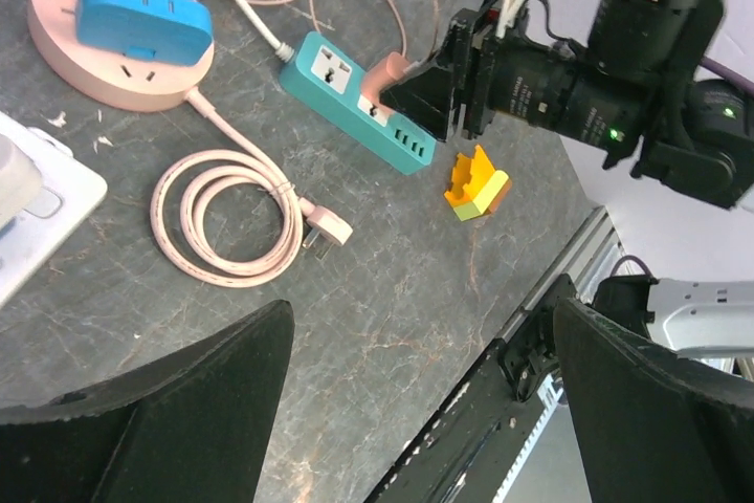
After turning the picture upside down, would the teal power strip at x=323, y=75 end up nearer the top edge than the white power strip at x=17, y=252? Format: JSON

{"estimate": "no"}

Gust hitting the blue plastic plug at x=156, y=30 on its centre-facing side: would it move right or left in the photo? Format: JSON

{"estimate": "left"}

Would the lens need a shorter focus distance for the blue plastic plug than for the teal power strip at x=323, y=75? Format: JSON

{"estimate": "yes"}

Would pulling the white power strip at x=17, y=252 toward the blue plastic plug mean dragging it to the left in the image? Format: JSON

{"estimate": "no"}

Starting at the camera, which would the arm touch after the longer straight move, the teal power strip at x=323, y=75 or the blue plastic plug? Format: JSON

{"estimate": "the teal power strip"}

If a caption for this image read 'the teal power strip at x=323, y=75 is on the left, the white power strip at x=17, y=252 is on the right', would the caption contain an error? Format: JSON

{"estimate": "yes"}

